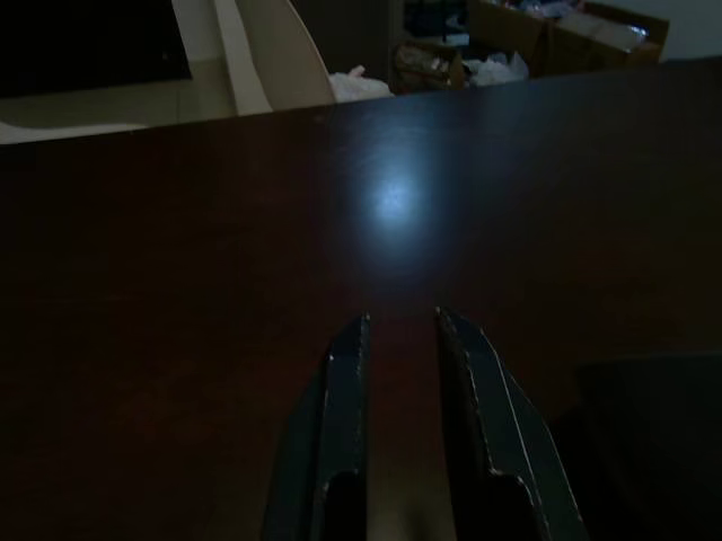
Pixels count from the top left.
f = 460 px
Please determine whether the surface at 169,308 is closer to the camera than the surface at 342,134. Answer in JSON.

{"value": true}

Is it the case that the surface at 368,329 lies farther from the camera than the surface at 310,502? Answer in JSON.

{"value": true}

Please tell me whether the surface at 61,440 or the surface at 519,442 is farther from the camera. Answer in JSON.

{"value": "surface at 61,440"}

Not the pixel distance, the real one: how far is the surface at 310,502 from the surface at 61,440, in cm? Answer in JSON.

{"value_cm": 17.7}

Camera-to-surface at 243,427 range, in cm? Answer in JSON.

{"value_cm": 19.2}

